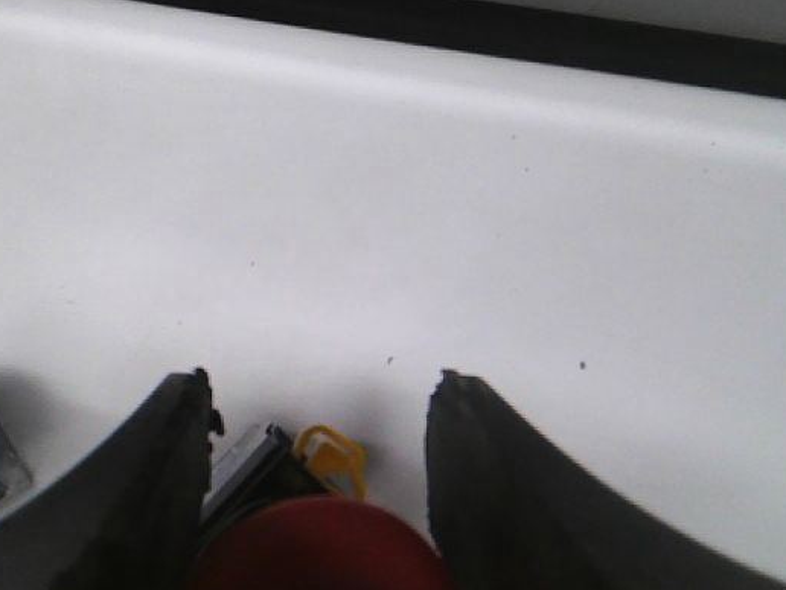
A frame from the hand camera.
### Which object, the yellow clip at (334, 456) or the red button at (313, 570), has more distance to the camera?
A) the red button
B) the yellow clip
B

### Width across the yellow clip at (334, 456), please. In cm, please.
1.1 centimetres

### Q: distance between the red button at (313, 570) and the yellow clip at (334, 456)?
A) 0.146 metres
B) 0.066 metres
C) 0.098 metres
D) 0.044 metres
B

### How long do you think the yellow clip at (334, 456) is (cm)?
1.8 centimetres

